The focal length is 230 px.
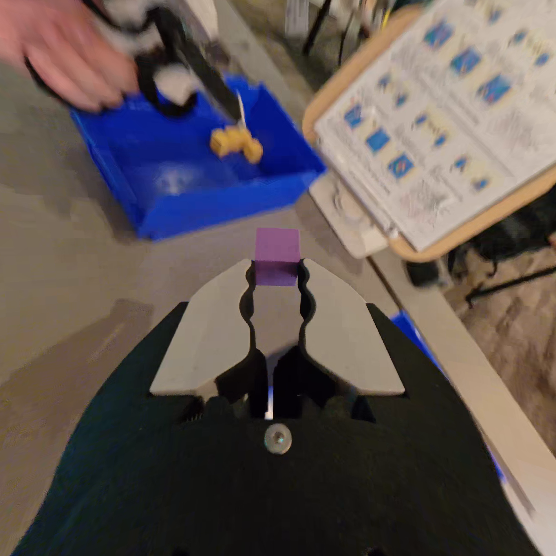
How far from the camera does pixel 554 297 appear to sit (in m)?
3.055

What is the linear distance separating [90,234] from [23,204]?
0.071 m

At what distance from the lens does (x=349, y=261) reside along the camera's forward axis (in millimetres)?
469

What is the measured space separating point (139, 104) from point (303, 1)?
11.698 ft

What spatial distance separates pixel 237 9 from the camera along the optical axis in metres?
2.740

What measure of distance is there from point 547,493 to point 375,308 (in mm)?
686

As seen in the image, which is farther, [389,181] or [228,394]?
[389,181]

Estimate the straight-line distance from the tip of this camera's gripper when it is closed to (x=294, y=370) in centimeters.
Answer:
21.3

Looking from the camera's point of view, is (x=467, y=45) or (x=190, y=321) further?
(x=467, y=45)

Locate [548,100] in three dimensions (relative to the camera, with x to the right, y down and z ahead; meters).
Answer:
(0.358, -0.236, 0.310)

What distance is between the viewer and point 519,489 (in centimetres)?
40.5

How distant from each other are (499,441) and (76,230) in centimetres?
76.1

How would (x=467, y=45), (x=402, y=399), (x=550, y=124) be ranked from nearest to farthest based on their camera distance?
(x=402, y=399), (x=550, y=124), (x=467, y=45)

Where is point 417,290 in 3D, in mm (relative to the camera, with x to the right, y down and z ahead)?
(315, 27, 528)

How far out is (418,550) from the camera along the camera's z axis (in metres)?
0.037

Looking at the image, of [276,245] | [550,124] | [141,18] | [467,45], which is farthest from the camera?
[467,45]

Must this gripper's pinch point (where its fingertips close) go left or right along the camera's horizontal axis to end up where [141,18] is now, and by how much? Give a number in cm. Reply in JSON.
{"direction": "left", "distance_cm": 9.5}

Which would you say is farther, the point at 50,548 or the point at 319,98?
the point at 319,98

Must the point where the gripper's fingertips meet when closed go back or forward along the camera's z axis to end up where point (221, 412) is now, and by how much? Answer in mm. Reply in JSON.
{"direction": "back", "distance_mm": 87}

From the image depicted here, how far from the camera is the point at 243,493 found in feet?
0.139

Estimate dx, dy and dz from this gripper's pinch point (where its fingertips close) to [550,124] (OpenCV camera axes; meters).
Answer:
(0.362, -0.196, 0.164)

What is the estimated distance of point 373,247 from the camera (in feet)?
1.703

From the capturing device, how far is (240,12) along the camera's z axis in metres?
2.746

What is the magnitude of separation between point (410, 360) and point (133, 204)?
305mm

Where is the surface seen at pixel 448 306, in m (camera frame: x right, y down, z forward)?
(0.404, 0.068, 0.553)

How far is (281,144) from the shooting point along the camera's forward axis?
0.429 metres
